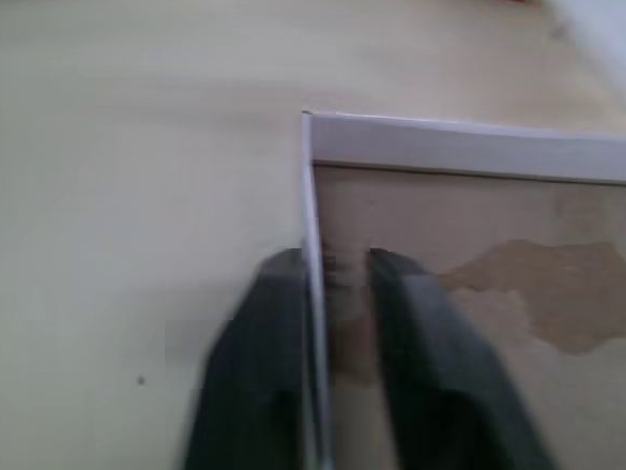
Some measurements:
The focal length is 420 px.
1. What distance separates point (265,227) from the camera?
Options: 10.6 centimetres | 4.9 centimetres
10.6 centimetres
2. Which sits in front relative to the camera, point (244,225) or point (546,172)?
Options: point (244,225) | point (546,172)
point (244,225)
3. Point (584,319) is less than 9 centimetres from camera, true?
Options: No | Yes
No
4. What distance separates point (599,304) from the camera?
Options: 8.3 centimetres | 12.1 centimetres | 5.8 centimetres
12.1 centimetres
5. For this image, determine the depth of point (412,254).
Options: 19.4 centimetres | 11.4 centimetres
11.4 centimetres
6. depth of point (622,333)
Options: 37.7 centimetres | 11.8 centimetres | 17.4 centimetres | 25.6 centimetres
11.8 centimetres
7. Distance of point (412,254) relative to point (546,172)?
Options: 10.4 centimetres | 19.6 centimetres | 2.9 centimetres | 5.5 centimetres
5.5 centimetres
